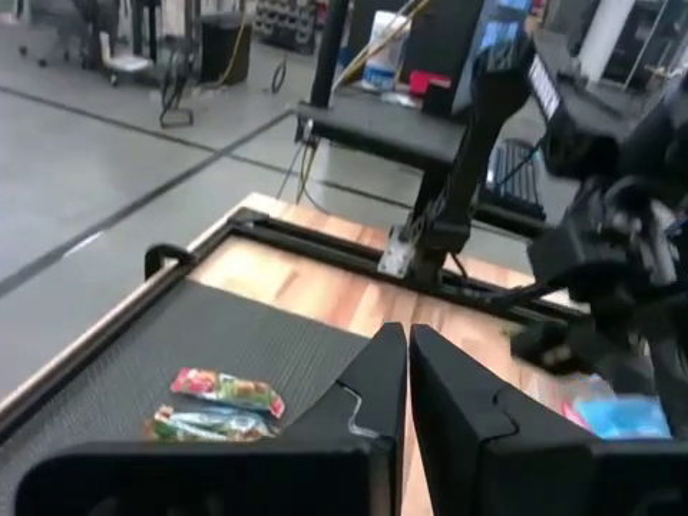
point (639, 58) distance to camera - 4.22 metres.
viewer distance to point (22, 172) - 2.62 metres.
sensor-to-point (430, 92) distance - 1.29 metres.
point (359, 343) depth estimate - 0.69 metres.
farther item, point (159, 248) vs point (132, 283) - Point (132, 283).
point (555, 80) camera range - 0.45 metres.
